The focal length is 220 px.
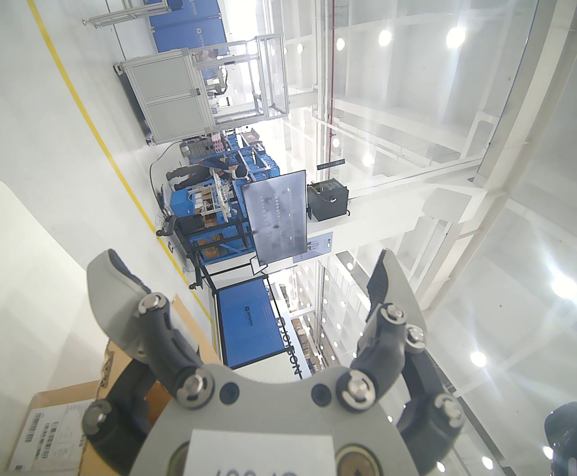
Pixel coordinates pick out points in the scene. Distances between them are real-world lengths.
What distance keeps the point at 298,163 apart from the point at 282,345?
8.66 m

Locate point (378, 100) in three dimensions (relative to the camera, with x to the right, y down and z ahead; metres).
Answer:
(3.424, -4.684, 6.895)

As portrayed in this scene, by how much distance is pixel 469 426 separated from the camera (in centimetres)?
612.2

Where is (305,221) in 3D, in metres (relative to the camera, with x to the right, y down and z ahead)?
(0.415, -0.277, 2.950)

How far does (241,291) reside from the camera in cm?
393.9

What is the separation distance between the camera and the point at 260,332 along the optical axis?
3263 mm

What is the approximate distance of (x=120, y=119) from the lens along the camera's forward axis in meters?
2.10

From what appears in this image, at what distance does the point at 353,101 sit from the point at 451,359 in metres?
9.73

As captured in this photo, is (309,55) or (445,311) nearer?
(445,311)

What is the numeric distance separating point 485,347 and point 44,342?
28.111 ft

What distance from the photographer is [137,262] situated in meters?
1.77

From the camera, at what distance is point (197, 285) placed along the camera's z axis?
301.6 cm

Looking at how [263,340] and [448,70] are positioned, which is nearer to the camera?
[263,340]

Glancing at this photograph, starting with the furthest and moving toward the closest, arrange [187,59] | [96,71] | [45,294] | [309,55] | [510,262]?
1. [309,55]
2. [510,262]
3. [187,59]
4. [96,71]
5. [45,294]

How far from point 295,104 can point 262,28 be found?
2972mm

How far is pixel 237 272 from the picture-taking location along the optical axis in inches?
154.51

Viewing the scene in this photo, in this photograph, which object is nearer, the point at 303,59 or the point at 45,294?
the point at 45,294

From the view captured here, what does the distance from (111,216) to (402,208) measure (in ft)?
14.63

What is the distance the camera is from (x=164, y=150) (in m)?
3.50

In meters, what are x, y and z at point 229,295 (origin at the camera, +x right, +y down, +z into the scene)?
(-0.833, 0.975, 3.916)

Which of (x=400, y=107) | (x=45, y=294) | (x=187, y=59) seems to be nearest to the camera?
(x=45, y=294)

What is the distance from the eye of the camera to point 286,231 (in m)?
2.97

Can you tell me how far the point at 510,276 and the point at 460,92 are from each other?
173.58 inches
